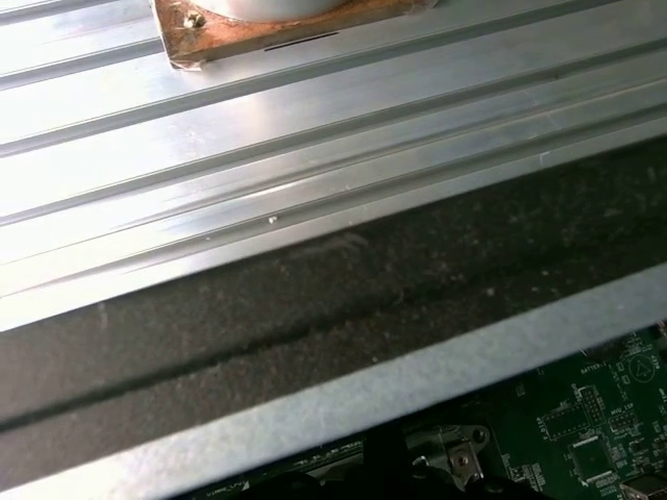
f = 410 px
**Is point (353, 34) nearer to the camera than the case wall located at (313, 302), or the other way round?**
The case wall located at (313, 302).

**Along the viewing direction, how far away is point (221, 213)? Roughly is fine. Spell it out.**
Twenty-two centimetres.

**I want to know how far point (213, 118) is from the camera. Roughly is fine. Spell it out.**
Twenty-two centimetres.

**How distant is the case wall located at (313, 302) from point (236, 34)? Roughly is fine. Spell it out.**
Twenty-three centimetres.

**What's the distance between point (456, 158) and point (221, 213)? Roughly is fine. Spell it out.**
Thirteen centimetres.

